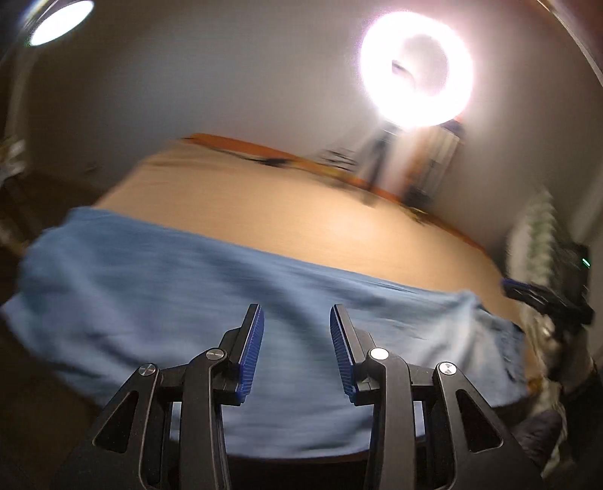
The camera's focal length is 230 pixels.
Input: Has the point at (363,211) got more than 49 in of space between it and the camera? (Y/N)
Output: N
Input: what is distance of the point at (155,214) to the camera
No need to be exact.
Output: Approximately 12 in
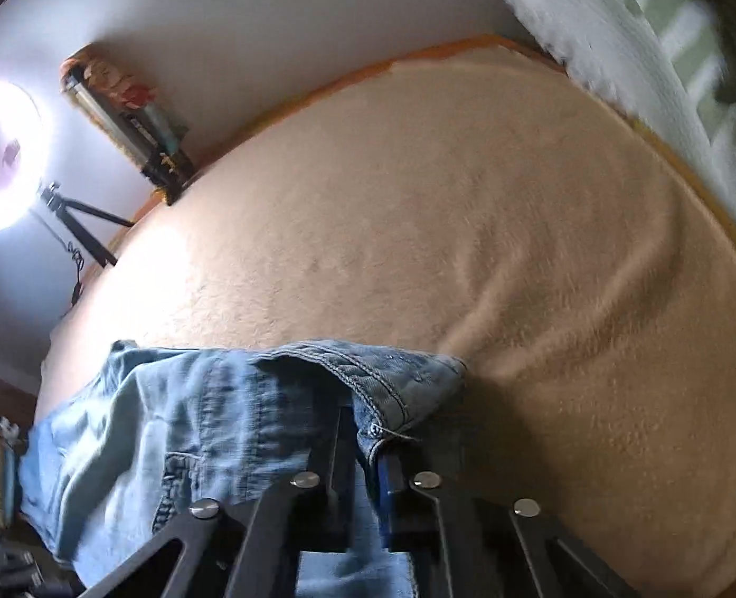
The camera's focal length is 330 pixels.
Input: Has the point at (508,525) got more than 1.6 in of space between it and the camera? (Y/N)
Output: Y
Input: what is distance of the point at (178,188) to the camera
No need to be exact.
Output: Approximately 15 in
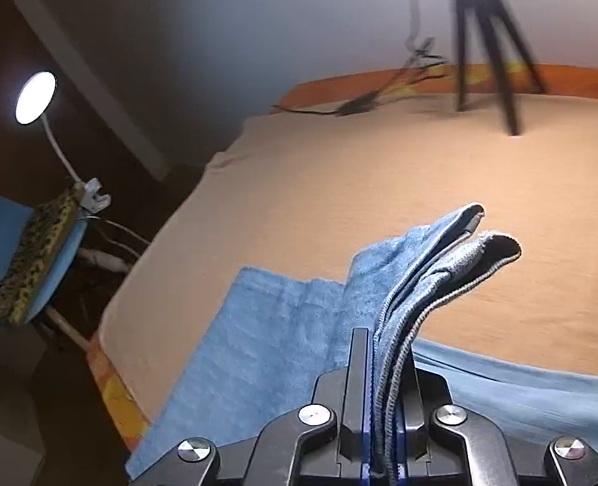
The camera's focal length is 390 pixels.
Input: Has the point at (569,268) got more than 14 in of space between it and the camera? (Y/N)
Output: N
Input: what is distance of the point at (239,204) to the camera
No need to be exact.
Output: Approximately 21 in
